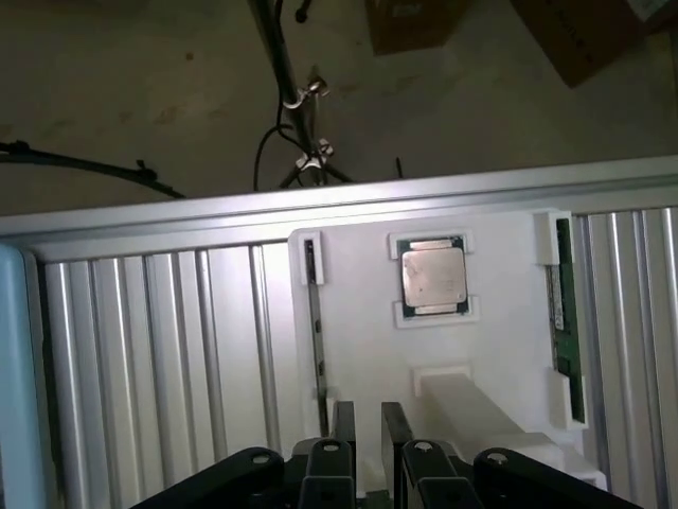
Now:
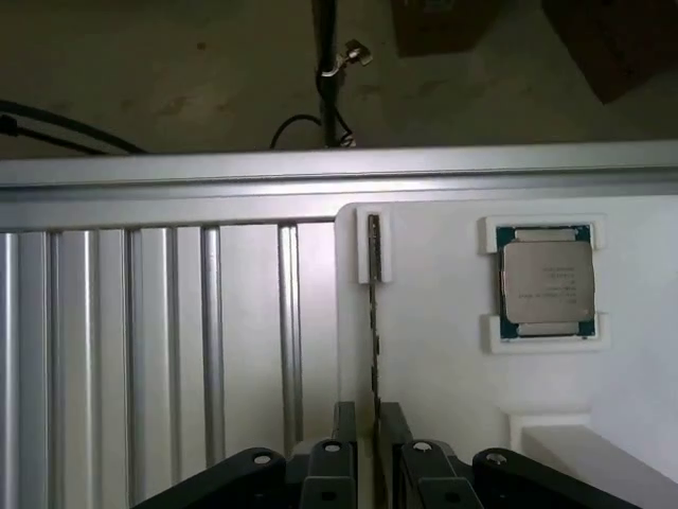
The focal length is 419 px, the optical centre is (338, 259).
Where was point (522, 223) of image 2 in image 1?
[415, 237]
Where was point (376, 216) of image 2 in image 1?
[310, 240]
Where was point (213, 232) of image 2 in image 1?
[204, 254]
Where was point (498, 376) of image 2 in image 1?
[405, 344]
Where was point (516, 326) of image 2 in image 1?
[413, 308]
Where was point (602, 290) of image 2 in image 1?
[477, 279]
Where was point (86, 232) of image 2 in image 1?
[115, 259]
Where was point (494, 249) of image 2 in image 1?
[396, 256]
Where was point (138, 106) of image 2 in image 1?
[134, 118]
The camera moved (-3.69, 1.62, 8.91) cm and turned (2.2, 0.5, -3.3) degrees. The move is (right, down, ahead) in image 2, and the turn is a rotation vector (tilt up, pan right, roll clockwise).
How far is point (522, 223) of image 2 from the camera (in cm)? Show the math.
Same point in image 1: (415, 237)
Lens distortion: small
Corrected for the turn = (415, 237) rotated by (-2.2, -0.5, 3.3) degrees = (412, 257)
Shift in x = 412 − 522 = -110 px
Pixels from centre = 412 − 338 = 74 px
Depth = (focal length × move right − pixels from centre × move ahead) / shift = (419 × (-3.69) − 74 × 8.91) / (-110) = (-1546.11 − 659.34) / (-110) = -2205.45 / (-110) = 20.0 cm
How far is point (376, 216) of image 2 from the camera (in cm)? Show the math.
Same point in image 1: (310, 240)
Lens distortion: small
Corrected for the turn = (310, 240) rotated by (-2.2, -0.5, 3.3) degrees = (307, 254)
Shift in x = 307 − 376 = -69 px
Pixels from centre = 307 − 338 = -31 px
Depth = (focal length × move right − pixels from centre × move ahead) / shift = (419 × (-3.69) − (-31) × 8.91) / (-69) = (-1546.11 − (-276.21)) / (-69) = -1269.9 / (-69) = 18.4 cm
